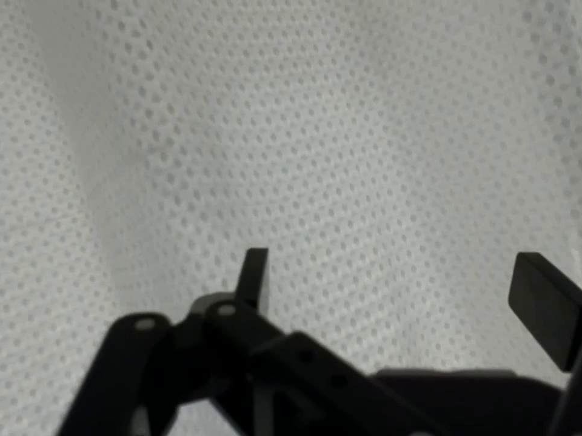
What depth does the camera see pixel (475, 107) at?
a. 80.4 cm
b. 51.7 cm
c. 33.3 cm
d. 21.4 cm
d.
i need the depth for pixel (242, 157)
a. 73.7 cm
b. 31.9 cm
c. 48.5 cm
d. 21.0 cm
d.
Could you estimate how far pixel (392, 379) is from the camera?
a. 9.0 cm
b. 14.3 cm
a.
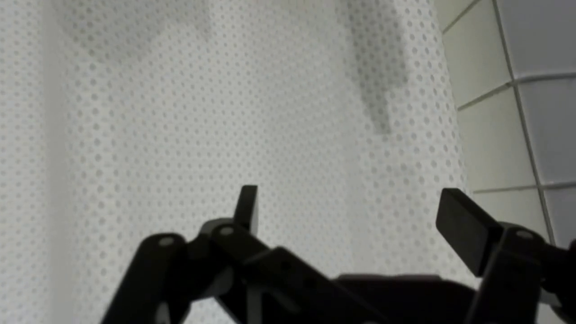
What depth does the camera see pixel (232, 121) at?
a. 30.2 cm
b. 16.8 cm
a.
i need the depth for pixel (145, 49)
a. 53.1 cm
b. 29.1 cm
b.
Could you estimate how far pixel (230, 91) is from the camera?
a. 7.5 cm
b. 15.2 cm
c. 30.6 cm
c.
